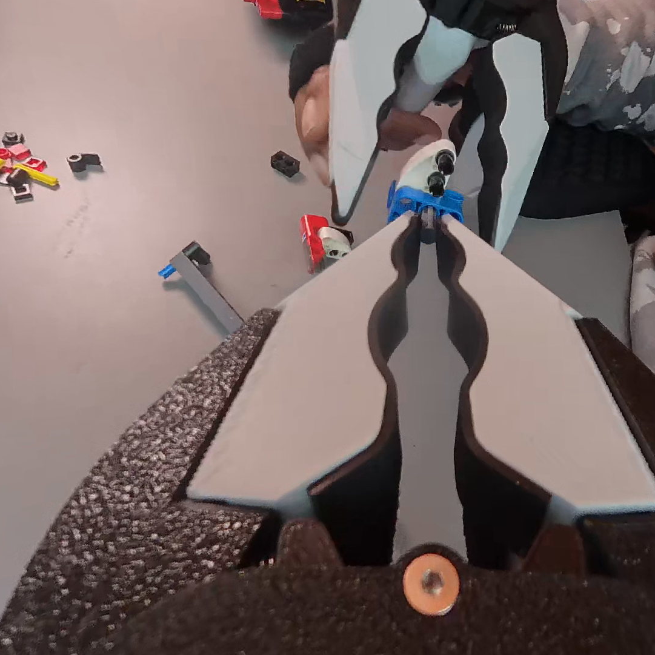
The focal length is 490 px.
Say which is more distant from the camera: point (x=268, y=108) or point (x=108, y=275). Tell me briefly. That would be point (x=268, y=108).
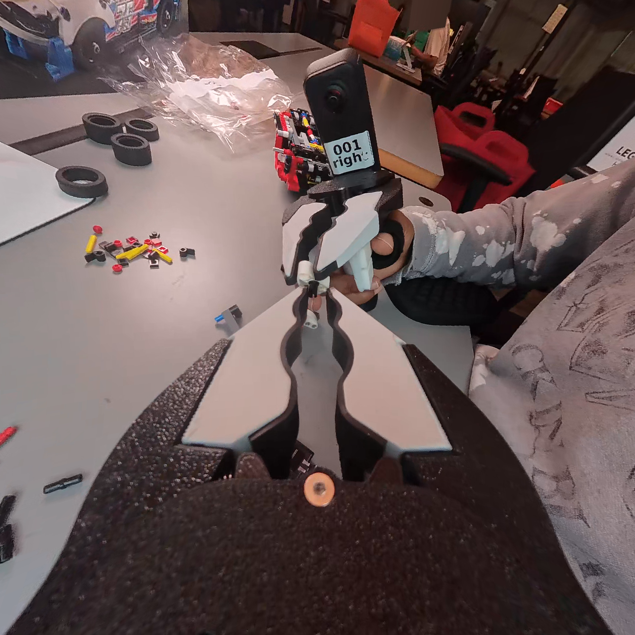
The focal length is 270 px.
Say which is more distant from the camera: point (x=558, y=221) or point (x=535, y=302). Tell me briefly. That would be point (x=535, y=302).
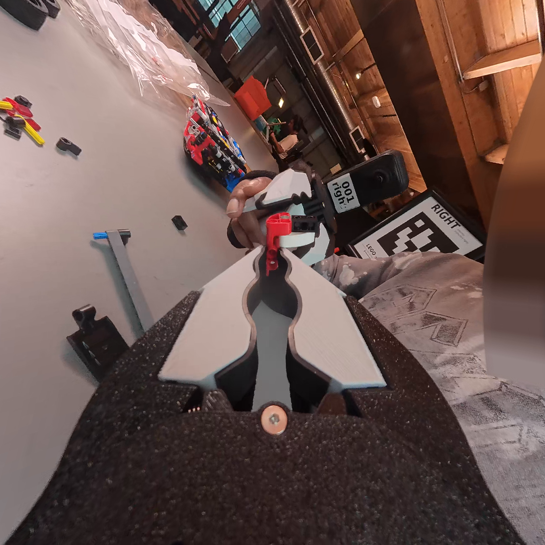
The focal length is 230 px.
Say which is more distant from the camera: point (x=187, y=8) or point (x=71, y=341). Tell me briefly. That would be point (x=187, y=8).
